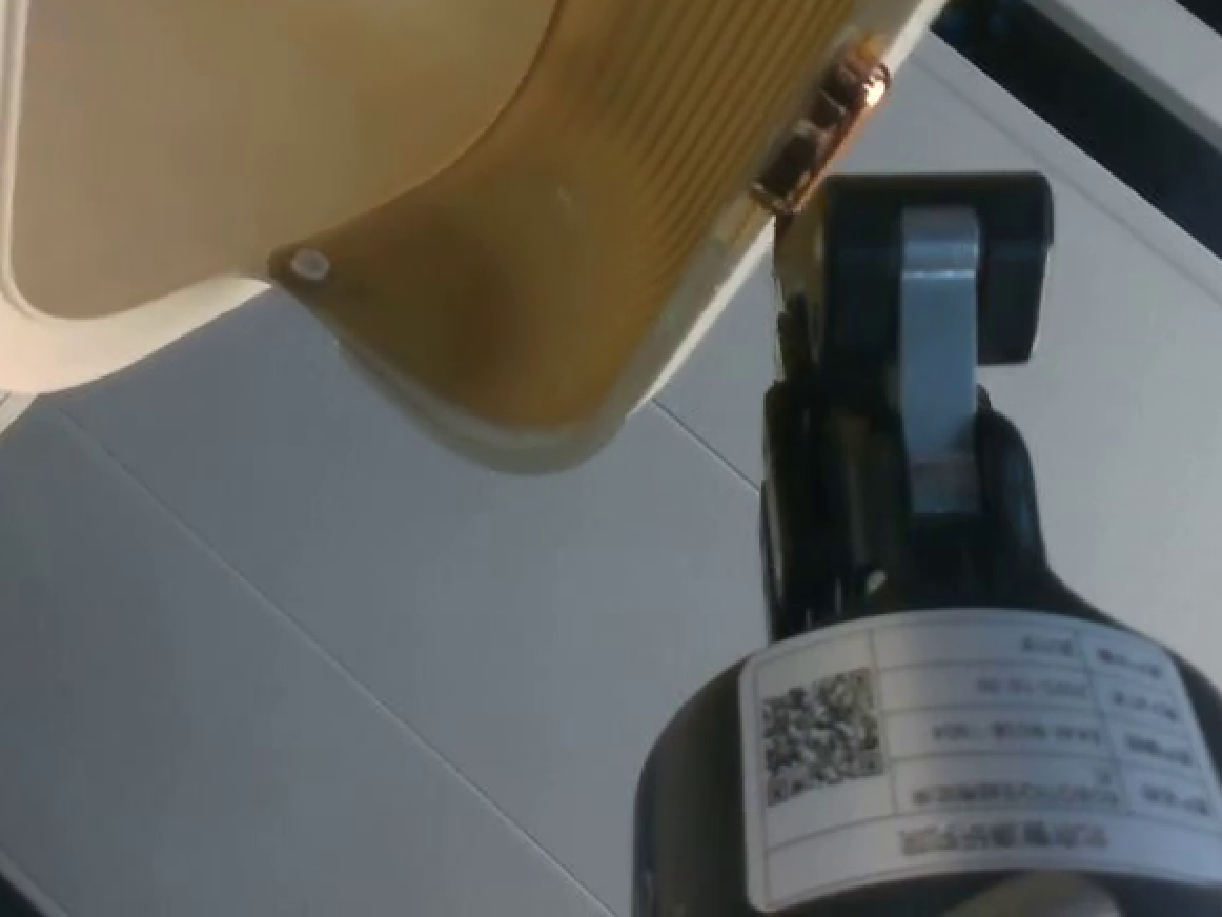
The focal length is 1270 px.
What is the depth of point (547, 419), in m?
0.384
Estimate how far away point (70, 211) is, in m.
0.379
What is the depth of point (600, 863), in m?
1.293
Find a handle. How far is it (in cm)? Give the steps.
Location: (827, 108)
Edges: (761, 205), (874, 56)
Size in the image = √((874 - 761)² + (205 - 56)²) = 187 px
Actual size ≈ 4.2 cm
Distance from the camera = focal length × actual size / size in the image = 1270 × 4.2 / 187 = 28.5 cm
